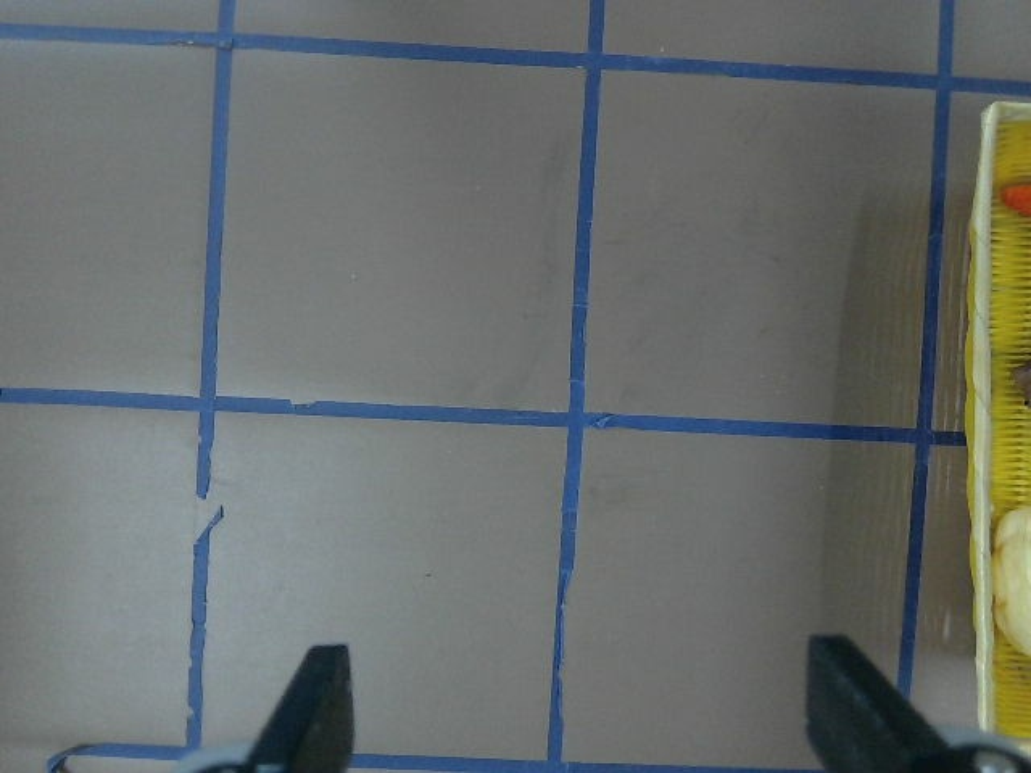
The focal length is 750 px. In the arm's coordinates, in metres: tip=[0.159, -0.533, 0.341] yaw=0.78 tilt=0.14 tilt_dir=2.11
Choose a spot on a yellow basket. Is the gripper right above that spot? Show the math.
Yellow basket: pixel (1001, 659)
Spot straight below the gripper: (526, 490)
Offset right in the picture ≈ 0.302 m
Offset up in the picture ≈ -0.112 m
Picture right, in the arm's axes = (cos(yaw), sin(yaw)) = (cos(0.78), sin(0.78)) = (0.711, 0.703)
Picture up, in the arm's axes = (-sin(yaw), cos(yaw)) = (-0.703, 0.711)
Move = offset right * picture right + offset up * picture up = 0.302 * (0.711, 0.703) + (-0.112) * (-0.703, 0.711) = (0.293, 0.133) m
Goal = tip + move = (0.159, -0.533) + (0.293, 0.133) = (0.452, -0.400) m
Distance to move = sqrt(0.293^2 + 0.133^2) = 0.322 m
Lined up (within 0.02 m)? 0.322 >= 0.02, so no
